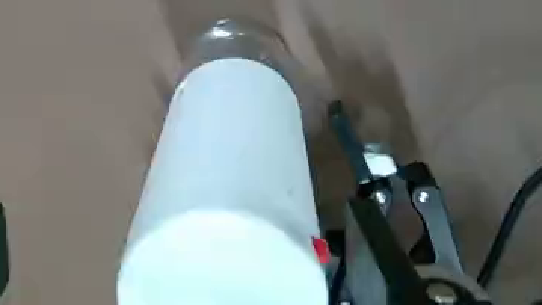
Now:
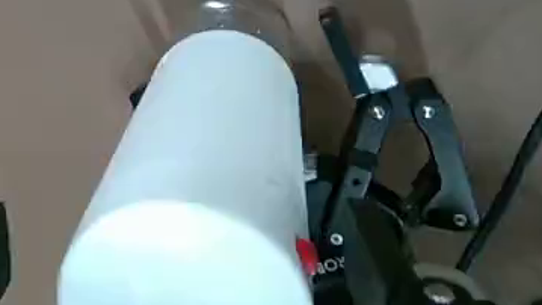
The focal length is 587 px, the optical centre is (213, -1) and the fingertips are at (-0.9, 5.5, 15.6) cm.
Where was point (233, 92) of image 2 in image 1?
[249, 115]
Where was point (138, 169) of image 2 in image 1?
[178, 185]
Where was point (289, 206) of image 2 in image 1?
[303, 211]
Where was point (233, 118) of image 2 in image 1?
[252, 138]
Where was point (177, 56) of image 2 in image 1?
[194, 82]
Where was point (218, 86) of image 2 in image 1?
[236, 110]
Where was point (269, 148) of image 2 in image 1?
[284, 164]
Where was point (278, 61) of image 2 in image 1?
[284, 85]
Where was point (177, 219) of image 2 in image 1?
[216, 224]
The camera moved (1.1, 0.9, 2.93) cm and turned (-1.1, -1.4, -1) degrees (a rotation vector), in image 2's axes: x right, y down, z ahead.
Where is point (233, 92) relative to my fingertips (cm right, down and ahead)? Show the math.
Match in image 1: (249, 115)
Lens distortion: small
With the camera's turn undone = (249, 115) rotated by (1.1, 1.4, 1) degrees = (261, 104)
Shift in x = 261 - 233 = 28 px
Pixels from centre = 261 - 213 = 48 px
Depth = (focal length × move right - pixels from centre × move ahead) / shift = (587 × 1.1 - 48 × 2.93) / 28 = (645.7 - 140.64) / 28 = 505.06 / 28 = 18.0 cm
Right of the camera = (x - centre x) × depth / focal length = (233 - 213) × 18.0 / 587 = 0.6 cm
Down from the camera = (y - centre y) × depth / focal length = (92 - (-1)) × 18.0 / 587 = 2.9 cm
From the fingertips = (right, down, depth) - fingertips = (0.6, 2.9, 18.0) - (-0.9, 5.5, 15.6) = (1.5, -2.6, 2.4) cm
Between the fingers? no
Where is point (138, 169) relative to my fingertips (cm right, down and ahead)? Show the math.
Match in image 1: (178, 185)
Lens distortion: small
With the camera's turn undone = (178, 185) rotated by (1.1, 1.4, 1) degrees = (189, 172)
Shift in x = 189 - 138 = 51 px
Pixels from centre = 189 - 213 = -24 px
Depth = (focal length × move right - pixels from centre × move ahead) / shift = (587 × 1.1 - (-24) × 2.93) / 51 = (645.7 - (-70.32)) / 51 = 716.02 / 51 = 14.0 cm
Right of the camera = (x - centre x) × depth / focal length = (138 - 213) × 14.0 / 587 = -1.8 cm
Down from the camera = (y - centre y) × depth / focal length = (169 - (-1)) × 14.0 / 587 = 4.1 cm
From the fingertips = (right, down, depth) - fingertips = (-1.8, 4.1, 14.0) - (-0.9, 5.5, 15.6) = (-0.9, -1.4, -1.6) cm
Between the fingers? maybe
